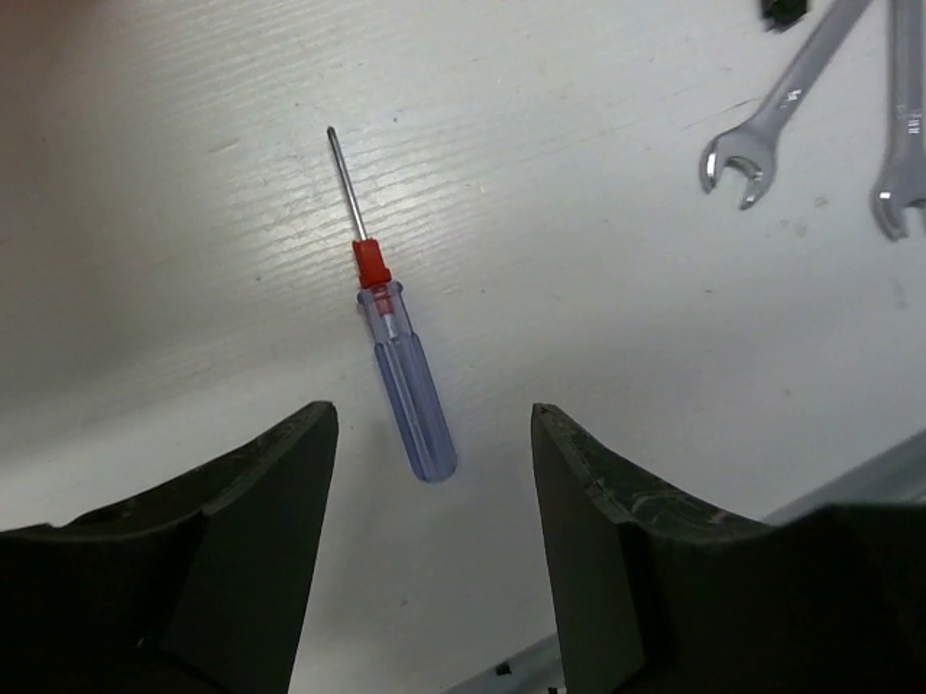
The forward offset of the blue-handled screwdriver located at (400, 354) from the gripper's fingertips along the gripper's pointing direction is 4.2 centimetres.
To reach the blue-handled screwdriver, the hand has to go left.
